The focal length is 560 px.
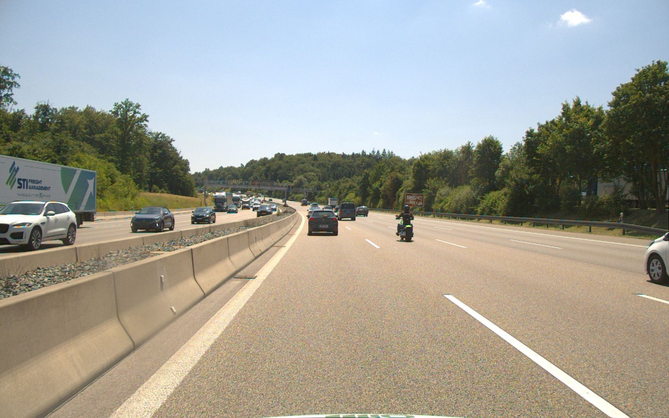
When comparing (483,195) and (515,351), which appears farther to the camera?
(483,195)

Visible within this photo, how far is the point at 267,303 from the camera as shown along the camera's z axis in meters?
8.84

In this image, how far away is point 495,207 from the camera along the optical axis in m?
70.5

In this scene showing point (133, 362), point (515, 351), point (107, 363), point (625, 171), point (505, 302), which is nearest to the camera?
point (107, 363)

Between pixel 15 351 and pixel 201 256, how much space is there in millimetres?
6054

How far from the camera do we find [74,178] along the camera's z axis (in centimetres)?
3787

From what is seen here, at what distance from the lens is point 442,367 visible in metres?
5.45

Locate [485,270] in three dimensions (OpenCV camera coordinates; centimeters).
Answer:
(359, 152, 1386)

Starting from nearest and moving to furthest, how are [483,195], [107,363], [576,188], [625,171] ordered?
[107,363]
[625,171]
[576,188]
[483,195]

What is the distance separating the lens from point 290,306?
28.9ft

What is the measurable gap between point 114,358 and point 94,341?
1.03 ft

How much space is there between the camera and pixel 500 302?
9197 mm

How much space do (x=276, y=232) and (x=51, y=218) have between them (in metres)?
9.41

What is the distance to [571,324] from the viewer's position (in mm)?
7482

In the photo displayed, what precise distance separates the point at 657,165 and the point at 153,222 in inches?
1589

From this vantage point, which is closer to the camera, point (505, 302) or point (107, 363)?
point (107, 363)

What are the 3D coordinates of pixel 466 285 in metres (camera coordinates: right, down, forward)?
(2.49, 1.51, 11.13)

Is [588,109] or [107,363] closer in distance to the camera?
[107,363]

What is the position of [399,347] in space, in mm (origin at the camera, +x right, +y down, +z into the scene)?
(656, 1484, 6177)

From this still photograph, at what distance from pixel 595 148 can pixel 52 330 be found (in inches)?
2013

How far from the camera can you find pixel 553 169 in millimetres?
62839

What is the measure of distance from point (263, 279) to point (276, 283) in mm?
706

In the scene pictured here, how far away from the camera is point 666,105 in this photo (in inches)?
1588
